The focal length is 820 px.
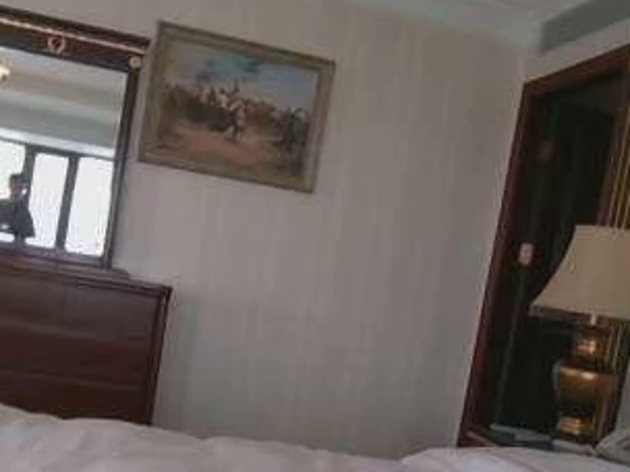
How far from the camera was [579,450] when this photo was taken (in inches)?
97.34

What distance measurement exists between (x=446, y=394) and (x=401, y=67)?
156.4cm

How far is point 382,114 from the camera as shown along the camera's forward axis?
3896 millimetres

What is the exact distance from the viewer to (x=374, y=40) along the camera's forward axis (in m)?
3.887

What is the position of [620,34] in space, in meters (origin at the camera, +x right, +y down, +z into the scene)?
(1.201, -0.783, 3.370)

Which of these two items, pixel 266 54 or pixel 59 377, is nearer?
pixel 59 377

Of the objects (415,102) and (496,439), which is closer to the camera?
(496,439)

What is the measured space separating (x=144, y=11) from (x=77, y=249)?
1049 millimetres

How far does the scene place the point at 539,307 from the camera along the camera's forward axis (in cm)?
276.3

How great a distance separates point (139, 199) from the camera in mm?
3597

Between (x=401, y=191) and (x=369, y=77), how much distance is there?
536 millimetres

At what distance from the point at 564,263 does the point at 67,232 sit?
79.55 inches

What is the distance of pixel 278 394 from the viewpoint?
3.747 meters

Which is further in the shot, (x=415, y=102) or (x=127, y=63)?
(x=415, y=102)

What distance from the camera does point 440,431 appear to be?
3.950 metres

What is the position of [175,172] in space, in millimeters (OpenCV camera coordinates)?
(-612, -269, 3639)

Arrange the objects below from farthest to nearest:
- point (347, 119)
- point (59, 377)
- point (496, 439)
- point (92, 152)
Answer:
point (347, 119)
point (92, 152)
point (59, 377)
point (496, 439)

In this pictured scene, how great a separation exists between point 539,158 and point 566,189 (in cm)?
20.0

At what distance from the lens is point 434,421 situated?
155.28 inches

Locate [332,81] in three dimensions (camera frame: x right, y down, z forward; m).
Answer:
(0.078, -0.685, 3.828)

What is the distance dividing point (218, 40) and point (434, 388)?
189.0cm

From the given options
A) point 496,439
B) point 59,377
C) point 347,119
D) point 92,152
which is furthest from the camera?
point 347,119

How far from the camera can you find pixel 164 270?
3620mm
